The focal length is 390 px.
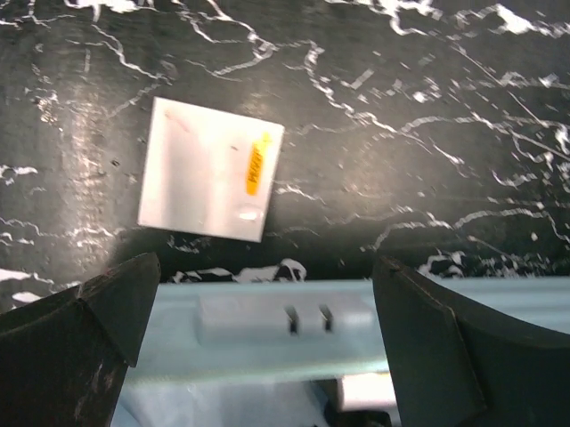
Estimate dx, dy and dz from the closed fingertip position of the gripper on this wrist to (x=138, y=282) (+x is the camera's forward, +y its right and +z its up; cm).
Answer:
(-2.1, -4.0, -0.4)

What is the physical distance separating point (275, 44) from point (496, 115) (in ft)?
0.559

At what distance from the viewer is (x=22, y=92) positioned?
210 mm

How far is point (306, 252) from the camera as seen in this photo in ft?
0.902

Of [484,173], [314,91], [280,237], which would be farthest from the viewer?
[484,173]

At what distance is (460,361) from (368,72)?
21.4 cm

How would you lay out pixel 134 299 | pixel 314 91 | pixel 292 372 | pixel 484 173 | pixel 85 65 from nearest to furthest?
1. pixel 134 299
2. pixel 292 372
3. pixel 85 65
4. pixel 314 91
5. pixel 484 173

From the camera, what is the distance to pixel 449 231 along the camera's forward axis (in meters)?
0.299

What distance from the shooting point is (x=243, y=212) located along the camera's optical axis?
24.6cm

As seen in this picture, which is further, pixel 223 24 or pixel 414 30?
pixel 414 30

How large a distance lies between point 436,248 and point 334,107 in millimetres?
138

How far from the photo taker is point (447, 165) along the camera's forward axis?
0.283m

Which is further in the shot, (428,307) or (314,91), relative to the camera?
(314,91)

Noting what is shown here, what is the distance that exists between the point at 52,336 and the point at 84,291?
0.023 metres

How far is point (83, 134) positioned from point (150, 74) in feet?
0.172

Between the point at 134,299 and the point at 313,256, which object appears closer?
the point at 134,299

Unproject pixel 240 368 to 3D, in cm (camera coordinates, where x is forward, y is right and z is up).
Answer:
(15.0, -1.8, -6.1)

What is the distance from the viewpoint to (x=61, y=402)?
83mm

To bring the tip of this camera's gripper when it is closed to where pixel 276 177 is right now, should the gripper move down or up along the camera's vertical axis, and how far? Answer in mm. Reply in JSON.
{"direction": "up", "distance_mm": 43}

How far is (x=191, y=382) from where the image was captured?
0.471 feet

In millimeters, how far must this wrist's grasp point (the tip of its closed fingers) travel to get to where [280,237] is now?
119

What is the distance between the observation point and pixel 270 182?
0.818 ft

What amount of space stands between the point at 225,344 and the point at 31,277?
0.151 metres

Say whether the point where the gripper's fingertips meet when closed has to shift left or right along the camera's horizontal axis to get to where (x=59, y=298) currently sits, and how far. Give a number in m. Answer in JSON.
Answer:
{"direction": "left", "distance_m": 0.049}

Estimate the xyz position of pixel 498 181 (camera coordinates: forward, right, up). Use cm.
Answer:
(29.7, 16.5, 2.4)

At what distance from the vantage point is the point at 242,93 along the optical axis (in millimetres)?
238

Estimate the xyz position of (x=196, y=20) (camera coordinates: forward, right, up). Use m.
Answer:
(0.221, -0.051, 0.111)
